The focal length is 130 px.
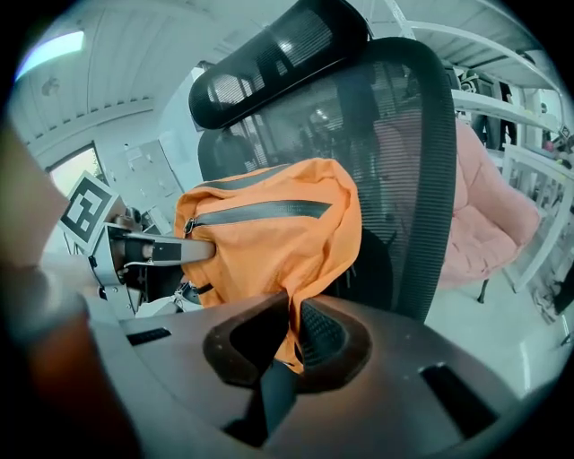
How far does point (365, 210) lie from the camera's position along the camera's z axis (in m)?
0.175

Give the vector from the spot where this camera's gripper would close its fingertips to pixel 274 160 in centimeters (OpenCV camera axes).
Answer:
(-2.0, -16.7, 12.2)

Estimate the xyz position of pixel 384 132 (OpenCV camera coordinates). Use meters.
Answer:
(0.125, -0.123, 0.138)

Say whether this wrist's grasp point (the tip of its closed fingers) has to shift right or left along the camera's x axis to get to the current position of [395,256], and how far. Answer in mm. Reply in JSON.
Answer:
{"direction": "right", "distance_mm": 161}

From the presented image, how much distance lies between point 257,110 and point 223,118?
0.274 ft

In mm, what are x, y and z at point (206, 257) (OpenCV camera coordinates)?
(-99, 39, 145)

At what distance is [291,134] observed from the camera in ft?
0.671

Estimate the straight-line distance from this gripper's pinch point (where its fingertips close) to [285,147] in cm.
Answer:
21.5

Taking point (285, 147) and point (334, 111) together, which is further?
point (285, 147)

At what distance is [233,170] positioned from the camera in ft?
0.907

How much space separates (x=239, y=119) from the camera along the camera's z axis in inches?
9.43

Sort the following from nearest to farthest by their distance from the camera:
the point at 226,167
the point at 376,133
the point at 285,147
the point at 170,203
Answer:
the point at 376,133
the point at 285,147
the point at 226,167
the point at 170,203

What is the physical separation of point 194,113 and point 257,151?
0.182 m

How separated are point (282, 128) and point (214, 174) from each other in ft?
0.663

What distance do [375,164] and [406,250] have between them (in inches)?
5.07

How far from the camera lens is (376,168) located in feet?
0.518

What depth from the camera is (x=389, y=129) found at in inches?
5.24

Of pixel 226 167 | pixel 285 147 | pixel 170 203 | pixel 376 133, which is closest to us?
pixel 376 133

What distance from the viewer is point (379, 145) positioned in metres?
0.147

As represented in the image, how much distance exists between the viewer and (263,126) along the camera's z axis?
0.732ft

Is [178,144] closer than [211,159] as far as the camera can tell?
No

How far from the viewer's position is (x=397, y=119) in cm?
12.2

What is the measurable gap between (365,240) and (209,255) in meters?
0.210

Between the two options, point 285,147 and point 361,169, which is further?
point 285,147

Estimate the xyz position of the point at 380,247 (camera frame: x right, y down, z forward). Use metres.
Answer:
(0.131, 0.033, 0.174)

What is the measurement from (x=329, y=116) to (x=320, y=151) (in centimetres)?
5.6
